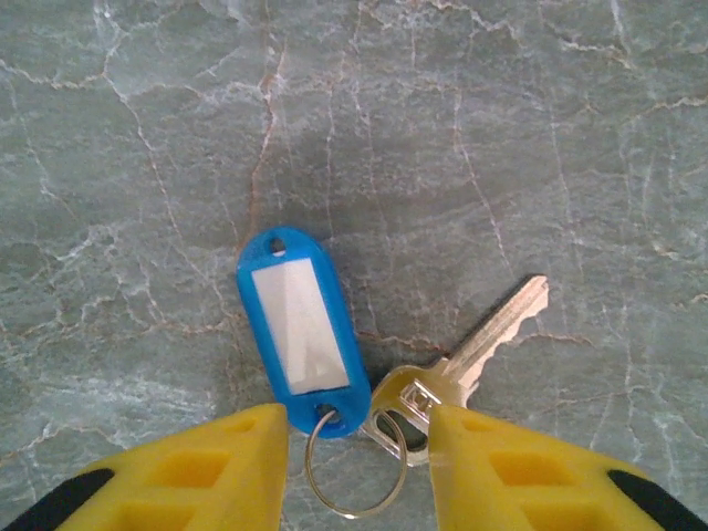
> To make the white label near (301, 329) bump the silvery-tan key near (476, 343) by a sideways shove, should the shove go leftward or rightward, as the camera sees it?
rightward
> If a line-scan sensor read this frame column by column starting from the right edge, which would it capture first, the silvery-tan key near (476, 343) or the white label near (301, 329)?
the silvery-tan key
